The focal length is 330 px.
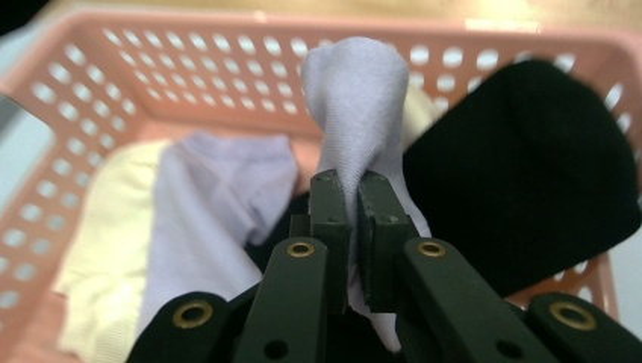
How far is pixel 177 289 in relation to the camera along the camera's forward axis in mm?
171

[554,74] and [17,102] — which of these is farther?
[17,102]

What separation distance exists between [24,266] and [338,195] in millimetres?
195

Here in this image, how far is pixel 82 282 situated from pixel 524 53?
0.831ft

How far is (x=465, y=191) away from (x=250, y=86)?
13.8cm

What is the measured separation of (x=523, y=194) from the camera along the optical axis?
0.412ft

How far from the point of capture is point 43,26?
352mm

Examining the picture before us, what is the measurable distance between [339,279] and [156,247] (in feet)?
0.461

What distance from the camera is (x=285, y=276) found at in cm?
6.3

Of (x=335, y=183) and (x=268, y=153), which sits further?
(x=268, y=153)

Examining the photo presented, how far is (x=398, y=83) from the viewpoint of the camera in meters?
0.108

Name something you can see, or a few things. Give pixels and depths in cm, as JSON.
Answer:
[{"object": "lilac cloth", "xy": [353, 89], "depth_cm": 10.5}]

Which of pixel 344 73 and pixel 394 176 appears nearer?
pixel 344 73

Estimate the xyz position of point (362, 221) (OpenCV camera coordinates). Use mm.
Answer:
(11, 11, 87)

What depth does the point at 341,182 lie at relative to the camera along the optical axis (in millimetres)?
105

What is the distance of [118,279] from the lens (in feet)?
0.612

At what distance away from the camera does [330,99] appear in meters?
0.112

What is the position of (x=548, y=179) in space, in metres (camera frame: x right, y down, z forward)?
(0.083, -0.001, 0.119)
